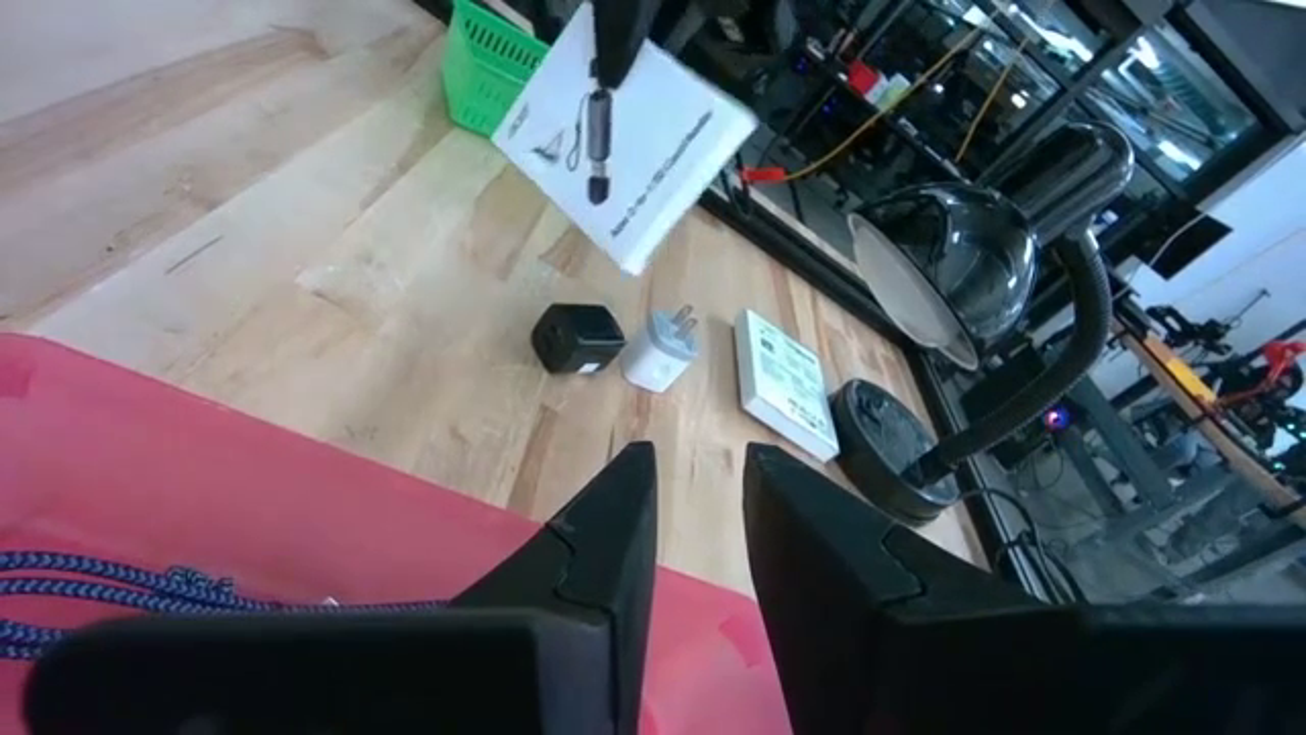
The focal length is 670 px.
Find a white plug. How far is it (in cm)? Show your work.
Position in the image: (658, 354)
Edge pixels: (641, 389), (689, 306)
Size in pixels = sqrt((689 - 641)**2 + (389 - 306)**2) = 96 px
Physical size ~ 5.9 cm
Distance from the camera = focal length * physical size / size in pixels = 670 * 5.9 / 96 = 41.2 cm
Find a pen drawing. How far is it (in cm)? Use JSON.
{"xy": [603, 115], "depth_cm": 31.1}
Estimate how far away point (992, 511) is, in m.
0.570
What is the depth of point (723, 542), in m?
0.365
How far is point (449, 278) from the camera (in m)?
0.376
